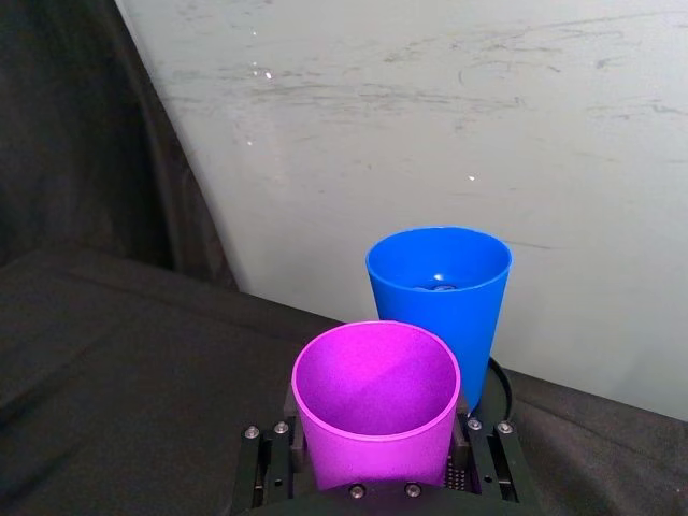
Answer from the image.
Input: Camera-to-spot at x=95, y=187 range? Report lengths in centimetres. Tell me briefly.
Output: Its depth is about 74 centimeters.
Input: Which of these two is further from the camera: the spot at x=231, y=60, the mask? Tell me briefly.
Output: The camera can't see the mask from here.
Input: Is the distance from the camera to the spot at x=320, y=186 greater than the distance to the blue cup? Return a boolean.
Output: True
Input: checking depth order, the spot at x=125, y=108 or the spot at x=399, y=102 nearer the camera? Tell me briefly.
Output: The spot at x=399, y=102 sits closer.
